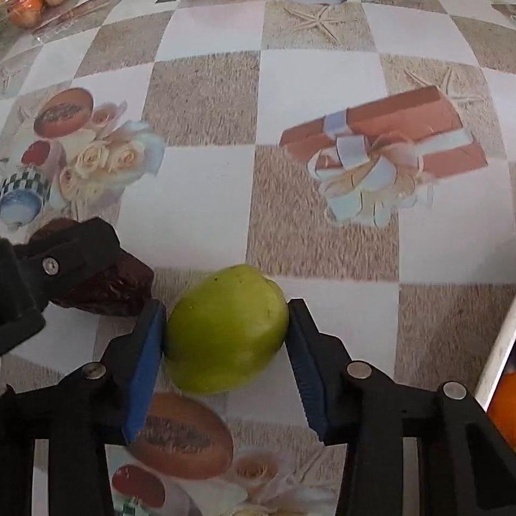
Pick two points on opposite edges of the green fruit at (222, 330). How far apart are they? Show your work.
Physical span ≈ 3.5 cm
Edge pixels: (184, 294), (262, 369)
Span in pixels = √((262 − 184)² + (369 − 294)²) = 108 px
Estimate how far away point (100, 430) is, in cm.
6.1
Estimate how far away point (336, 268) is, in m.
0.13
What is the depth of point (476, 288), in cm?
11.0
